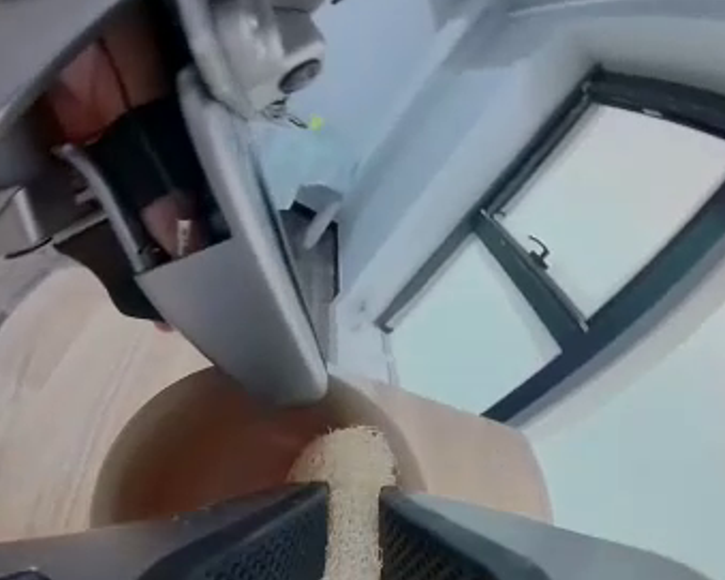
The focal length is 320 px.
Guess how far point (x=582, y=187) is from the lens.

About 105.7 centimetres.

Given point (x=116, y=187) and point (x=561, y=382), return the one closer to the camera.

Point (x=116, y=187).

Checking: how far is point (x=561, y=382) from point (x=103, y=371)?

About 92.6 centimetres.

